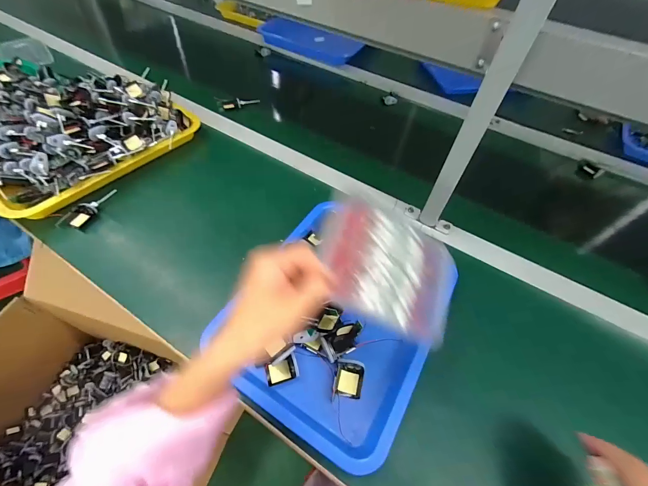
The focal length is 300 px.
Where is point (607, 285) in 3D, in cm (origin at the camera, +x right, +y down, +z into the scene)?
(55.6, 8.4, 58.0)

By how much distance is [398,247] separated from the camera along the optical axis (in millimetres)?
313

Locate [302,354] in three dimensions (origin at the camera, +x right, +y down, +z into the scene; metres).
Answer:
(-0.030, 0.150, 0.398)

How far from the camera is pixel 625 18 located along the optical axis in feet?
3.378

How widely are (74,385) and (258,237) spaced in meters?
0.831

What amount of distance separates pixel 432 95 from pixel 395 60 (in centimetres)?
14.2

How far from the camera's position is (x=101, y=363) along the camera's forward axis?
912 millimetres

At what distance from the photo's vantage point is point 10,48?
815 mm

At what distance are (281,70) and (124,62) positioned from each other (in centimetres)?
109.3

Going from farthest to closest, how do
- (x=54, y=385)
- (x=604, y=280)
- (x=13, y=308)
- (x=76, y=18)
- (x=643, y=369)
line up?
(x=76, y=18), (x=54, y=385), (x=13, y=308), (x=604, y=280), (x=643, y=369)

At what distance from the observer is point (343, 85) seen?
0.904 meters

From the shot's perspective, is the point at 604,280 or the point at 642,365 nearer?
the point at 642,365

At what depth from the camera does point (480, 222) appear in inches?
25.30

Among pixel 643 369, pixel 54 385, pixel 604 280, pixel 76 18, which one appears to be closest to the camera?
pixel 643 369

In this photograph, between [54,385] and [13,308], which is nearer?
[13,308]

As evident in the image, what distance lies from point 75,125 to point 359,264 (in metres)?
0.593

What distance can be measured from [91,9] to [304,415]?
1.919 m

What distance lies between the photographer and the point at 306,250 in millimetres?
256

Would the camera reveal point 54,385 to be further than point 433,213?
Yes

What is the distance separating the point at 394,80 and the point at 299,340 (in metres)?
0.794

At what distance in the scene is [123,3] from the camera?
135.3 cm

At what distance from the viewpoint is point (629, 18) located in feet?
3.346

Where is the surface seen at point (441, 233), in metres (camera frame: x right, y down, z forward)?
(0.218, -0.018, 0.550)
